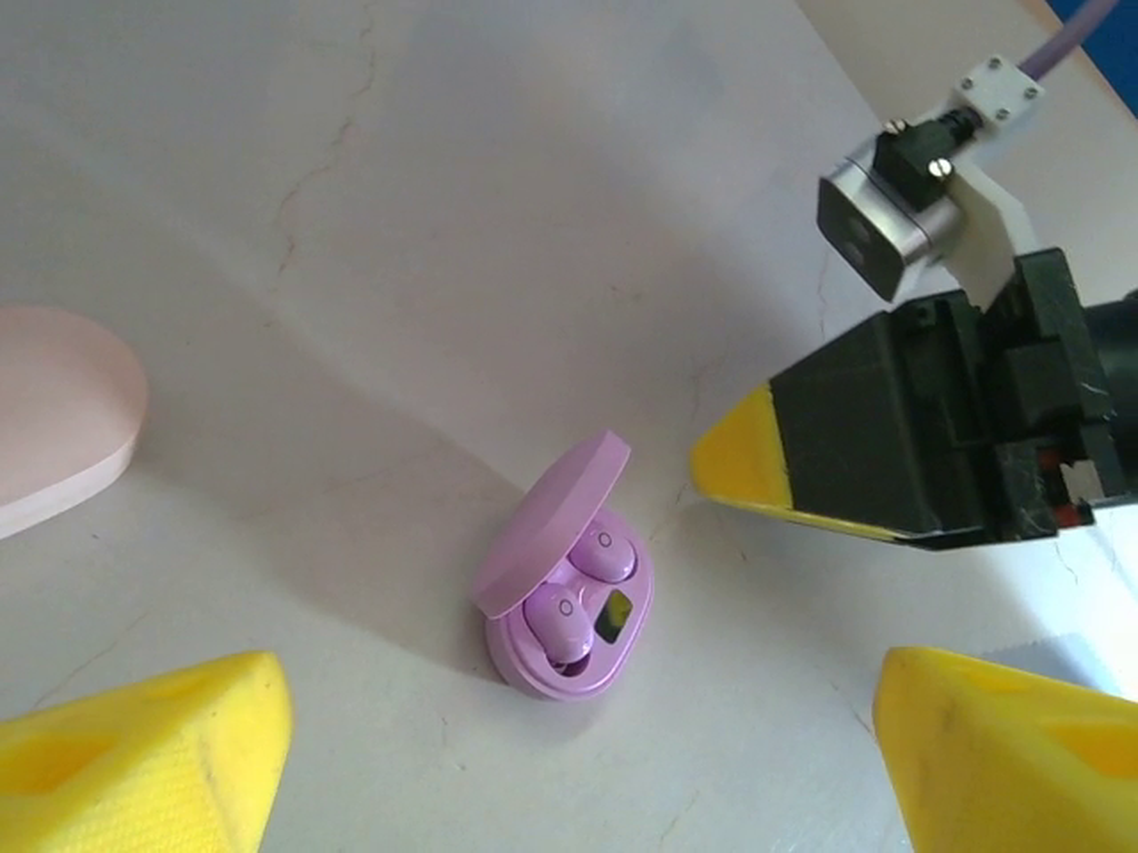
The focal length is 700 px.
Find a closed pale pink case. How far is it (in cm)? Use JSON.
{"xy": [52, 436], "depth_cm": 13.3}
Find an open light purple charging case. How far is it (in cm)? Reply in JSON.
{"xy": [536, 667], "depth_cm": 17.5}
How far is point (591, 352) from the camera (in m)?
0.265
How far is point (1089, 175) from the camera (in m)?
0.553
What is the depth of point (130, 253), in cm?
18.4
